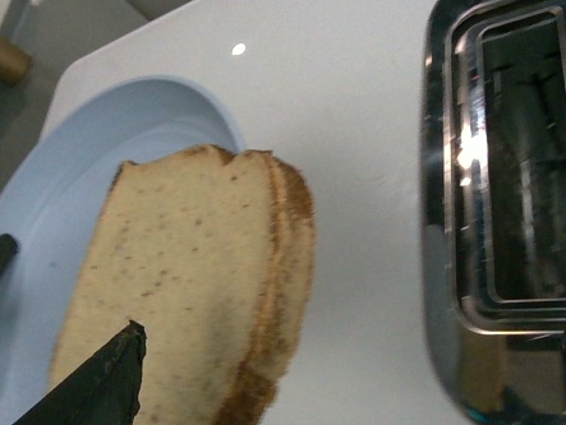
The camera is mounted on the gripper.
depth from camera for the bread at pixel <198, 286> Around 16 centimeters.
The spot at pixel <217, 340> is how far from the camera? Around 14 centimeters.
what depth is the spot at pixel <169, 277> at I'd estimate 18 centimeters.
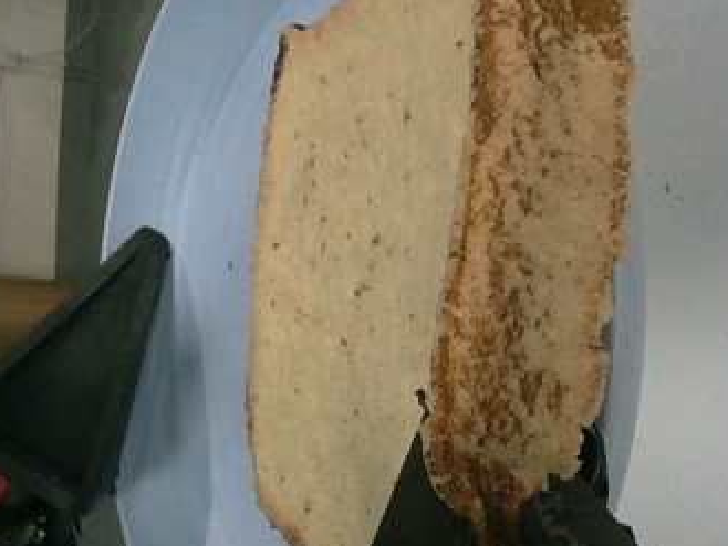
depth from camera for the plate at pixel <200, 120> Around 27 centimeters.
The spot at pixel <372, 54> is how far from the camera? Around 13 centimeters.
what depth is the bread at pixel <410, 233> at I'd estimate 12 centimeters.
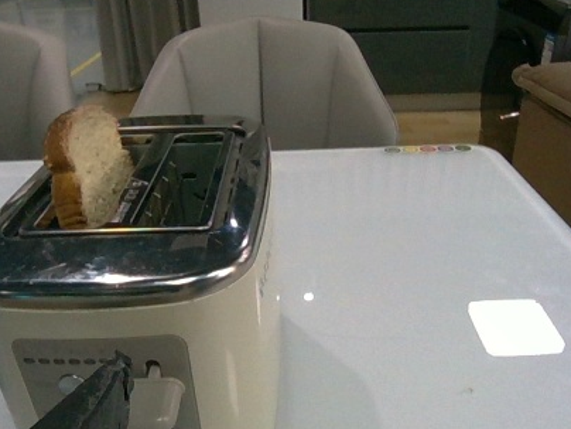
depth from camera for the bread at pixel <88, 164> Around 35 centimeters.
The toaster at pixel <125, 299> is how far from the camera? Around 25 centimeters.
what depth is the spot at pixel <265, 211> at I'd estimate 33 centimeters.
